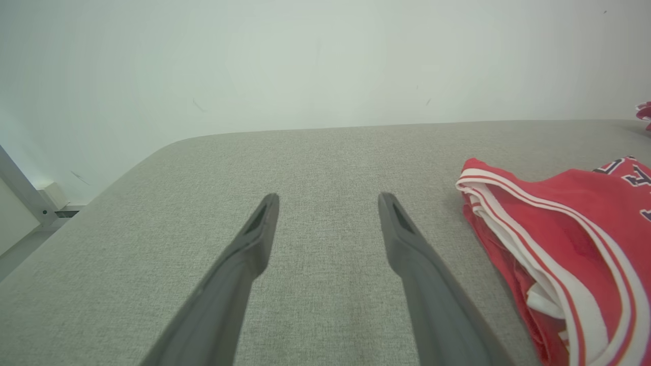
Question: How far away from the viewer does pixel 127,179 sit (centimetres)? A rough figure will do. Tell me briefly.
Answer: 37 centimetres or so.

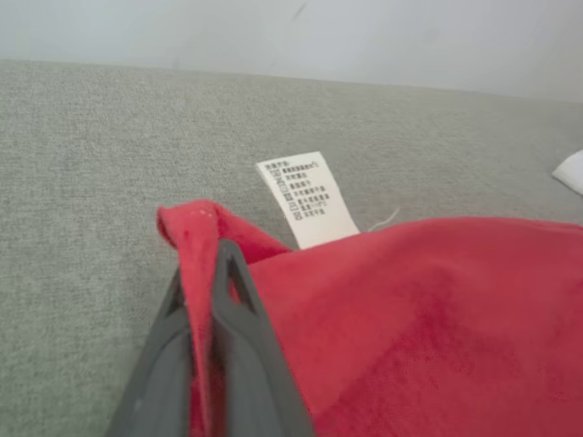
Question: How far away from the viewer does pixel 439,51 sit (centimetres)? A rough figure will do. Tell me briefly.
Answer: 56 centimetres or so.

